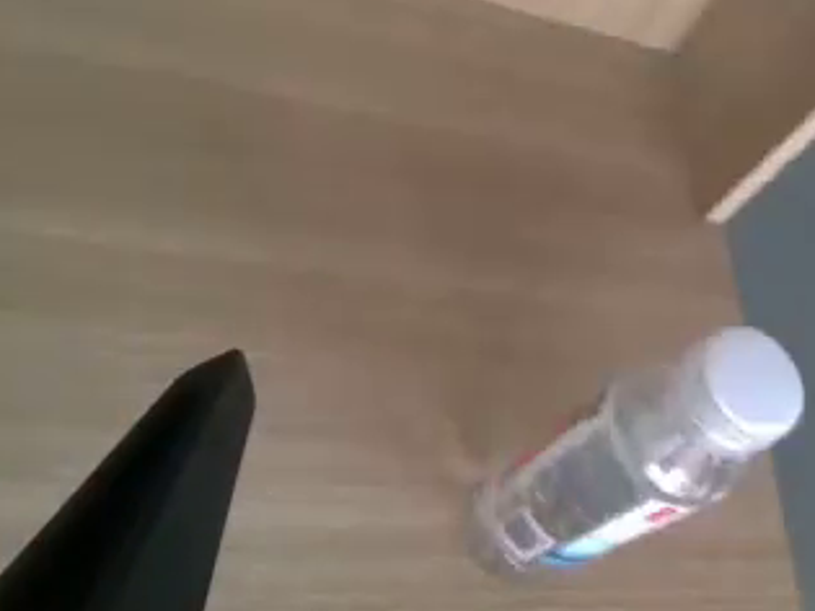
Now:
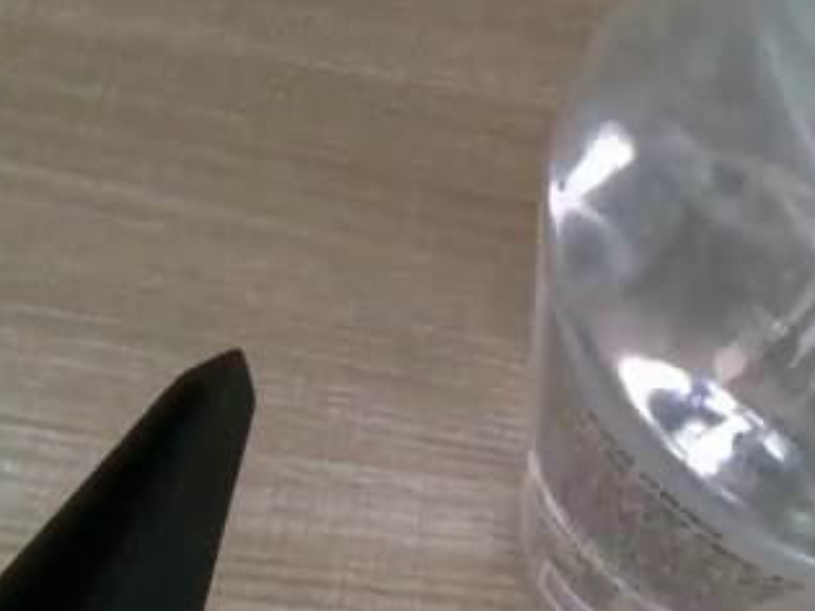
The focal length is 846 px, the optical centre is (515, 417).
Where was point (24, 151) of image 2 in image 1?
[144, 343]
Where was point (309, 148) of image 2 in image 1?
[297, 327]
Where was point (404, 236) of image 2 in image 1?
[357, 373]
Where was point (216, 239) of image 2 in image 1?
[261, 384]
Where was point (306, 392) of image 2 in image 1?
[325, 462]
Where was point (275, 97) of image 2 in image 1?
[272, 297]
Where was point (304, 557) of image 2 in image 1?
[341, 545]
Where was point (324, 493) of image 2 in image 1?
[344, 512]
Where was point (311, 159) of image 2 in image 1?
[300, 333]
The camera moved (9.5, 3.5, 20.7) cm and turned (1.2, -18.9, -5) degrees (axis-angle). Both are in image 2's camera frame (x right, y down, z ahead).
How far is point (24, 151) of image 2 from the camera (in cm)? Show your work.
Match in image 1: (144, 343)
Lens distortion: small
Corrected for the turn = (144, 343) rotated by (-1.2, 18.9, 5) degrees = (451, 348)
Disparity in x = 451 − 24 = 427 px
Pixels from centre = 451 − 515 = -64 px
Depth = (focal length × move right − pixels from centre × move ahead) ÷ disparity = (846 × 9.5 − (-64) × 20.7) ÷ 427 = (8037 − (-1324.8)) ÷ 427 = 9361.8 ÷ 427 = 21.9 cm
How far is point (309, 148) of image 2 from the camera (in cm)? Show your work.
Match in image 1: (297, 327)
Lens distortion: small
Corrected for the turn = (297, 327) rotated by (-1.2, 18.9, 5) degrees = (588, 341)
Disparity in x = 588 − 309 = 279 px
Pixels from centre = 588 − 515 = 73 px
Depth = (focal length × move right − pixels from centre × move ahead) ÷ disparity = (846 × 9.5 − 73 × 20.7) ÷ 279 = (8037 − 1511.1) ÷ 279 = 6525.9 ÷ 279 = 23.4 cm
